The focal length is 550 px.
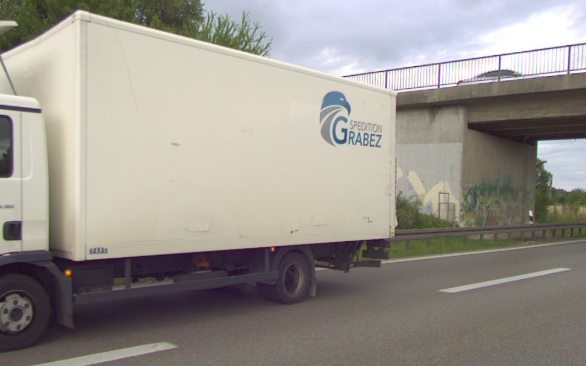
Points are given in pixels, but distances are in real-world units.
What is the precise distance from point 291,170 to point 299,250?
1195mm

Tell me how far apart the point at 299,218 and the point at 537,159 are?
26843 mm

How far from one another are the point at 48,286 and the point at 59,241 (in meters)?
0.46

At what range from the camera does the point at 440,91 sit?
25488 millimetres

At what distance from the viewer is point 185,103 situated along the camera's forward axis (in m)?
6.55

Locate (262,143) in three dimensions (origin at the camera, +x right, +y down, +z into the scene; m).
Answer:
(-0.44, -0.51, 7.52)

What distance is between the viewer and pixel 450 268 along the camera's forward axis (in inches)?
521

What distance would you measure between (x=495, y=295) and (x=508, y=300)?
1.63 feet

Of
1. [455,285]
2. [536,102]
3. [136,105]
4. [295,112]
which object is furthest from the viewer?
[536,102]

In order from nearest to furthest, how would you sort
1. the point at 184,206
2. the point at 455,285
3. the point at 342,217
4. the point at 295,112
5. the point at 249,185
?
the point at 184,206 → the point at 249,185 → the point at 295,112 → the point at 342,217 → the point at 455,285

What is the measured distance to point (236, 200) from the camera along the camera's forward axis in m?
7.14

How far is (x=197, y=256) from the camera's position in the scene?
298 inches

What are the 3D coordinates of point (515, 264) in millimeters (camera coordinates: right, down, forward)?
(5463, 1961, 14386)

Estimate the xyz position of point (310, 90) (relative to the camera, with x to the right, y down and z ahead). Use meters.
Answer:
(0.24, -1.32, 8.26)

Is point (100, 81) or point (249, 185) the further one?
point (249, 185)

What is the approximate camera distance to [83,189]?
569 cm

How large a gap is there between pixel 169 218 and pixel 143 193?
0.45m

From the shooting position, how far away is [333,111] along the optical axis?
8693 mm

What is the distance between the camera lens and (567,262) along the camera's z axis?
1514cm

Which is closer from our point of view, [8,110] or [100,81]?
[8,110]

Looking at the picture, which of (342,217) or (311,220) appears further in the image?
(342,217)

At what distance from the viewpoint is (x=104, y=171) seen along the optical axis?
5.99m

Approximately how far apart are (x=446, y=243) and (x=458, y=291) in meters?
10.9
